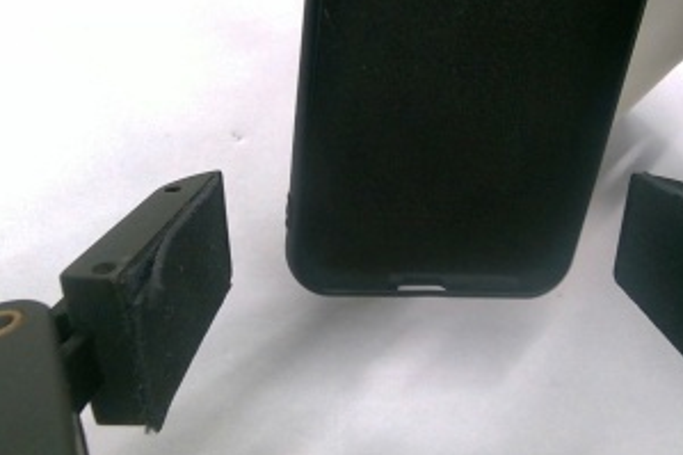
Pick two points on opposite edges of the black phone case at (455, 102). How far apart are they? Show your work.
True size ~ 7.3 cm
Edges: (300, 89), (612, 116)
Size in the image = sqrt((612 - 300)**2 + (116 - 89)**2) = 313 px
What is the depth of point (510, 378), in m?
0.165
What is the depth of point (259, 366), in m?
0.141
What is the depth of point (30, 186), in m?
0.151
